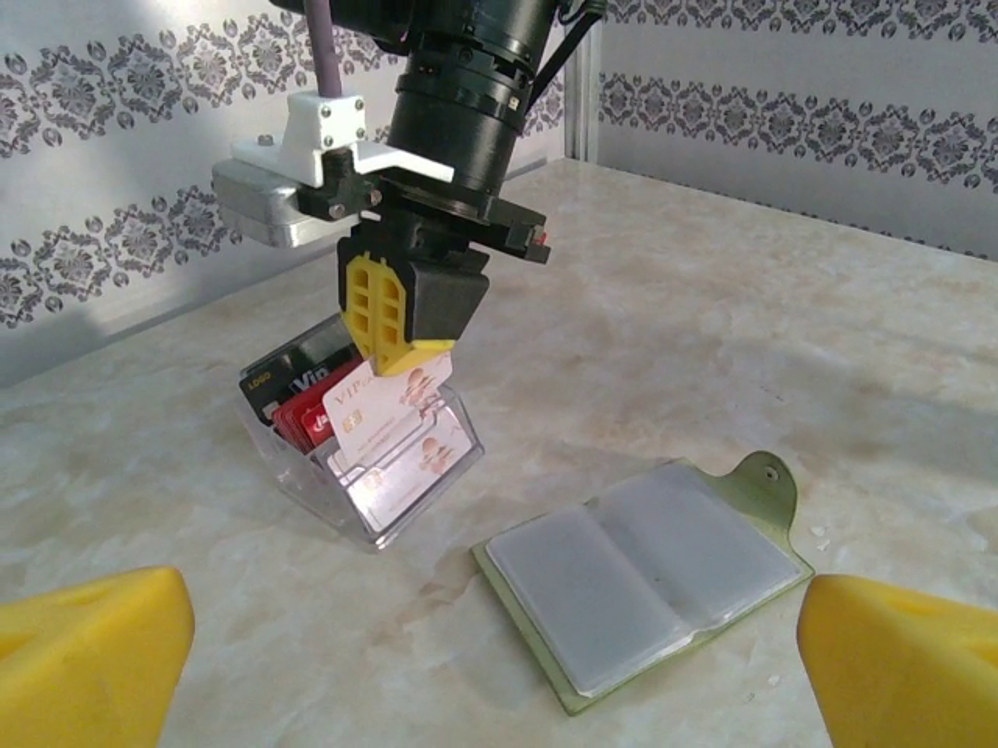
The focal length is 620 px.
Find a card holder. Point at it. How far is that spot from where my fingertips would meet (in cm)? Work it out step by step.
Where the fingertips would meet: pixel (493, 602), depth ~ 9.4 cm
Card holder: pixel (368, 499), depth ~ 35.8 cm
Ahead = object depth - fingertip depth = 35.8 - 9.4 = 26.4 cm
Right of the fingertips ~ -7.1 cm
Down from the fingertips ~ 3.6 cm
Total distance = sqrt(ahead**2 + right**2 + down**2) = sqrt(26.4**2 + (-7.1)**2 + 3.6**2) = 27.6 cm
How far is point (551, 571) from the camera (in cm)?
32.8
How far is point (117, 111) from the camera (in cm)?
53.0
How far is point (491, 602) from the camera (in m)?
0.330
